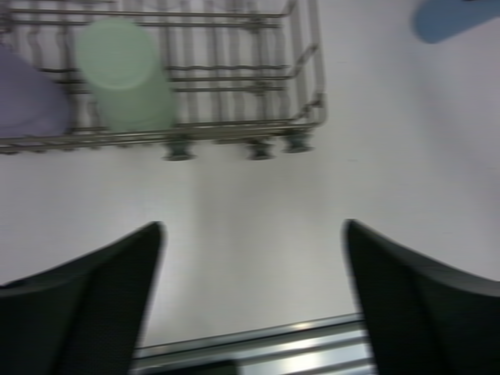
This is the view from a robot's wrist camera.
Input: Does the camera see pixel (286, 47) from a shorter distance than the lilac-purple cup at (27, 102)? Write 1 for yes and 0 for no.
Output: 0
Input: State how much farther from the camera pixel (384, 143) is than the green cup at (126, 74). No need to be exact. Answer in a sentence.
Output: Subtracting the depth of the green cup at (126, 74) from that of pixel (384, 143) gives 19cm.
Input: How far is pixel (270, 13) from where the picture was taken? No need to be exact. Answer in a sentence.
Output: Relative to the camera, pixel (270, 13) sits at a depth of 41cm.
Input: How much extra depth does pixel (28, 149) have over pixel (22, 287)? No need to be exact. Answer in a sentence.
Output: Pixel (28, 149) sits deeper in the scene than pixel (22, 287), by 24cm.
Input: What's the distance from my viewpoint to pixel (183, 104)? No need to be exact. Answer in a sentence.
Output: The camera sees pixel (183, 104) at a depth of 38cm.
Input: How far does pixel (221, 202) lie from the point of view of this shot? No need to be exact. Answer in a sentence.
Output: The camera sees pixel (221, 202) at a depth of 38cm.
